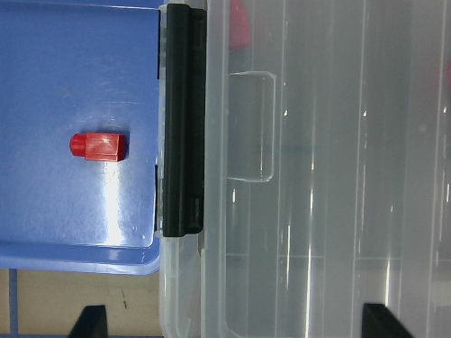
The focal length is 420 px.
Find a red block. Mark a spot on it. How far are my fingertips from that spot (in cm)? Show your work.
Where the fingertips would meet: pixel (237, 308), depth ≈ 16.0 cm
Red block: pixel (99, 146), depth ≈ 46.6 cm
Ahead = object depth − fingertip depth = 46.6 − 16.0 = 30.6 cm
Right of the fingertips ≈ -13.1 cm
Down from the fingertips ≈ -7.0 cm
Straight-line distance = √(ahead² + right² + down²) = √(30.6² + (-13.1)² + (-7.0)²) = 34.0 cm
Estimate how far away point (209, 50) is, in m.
0.323
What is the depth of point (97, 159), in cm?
46.8
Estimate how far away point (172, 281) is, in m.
0.335
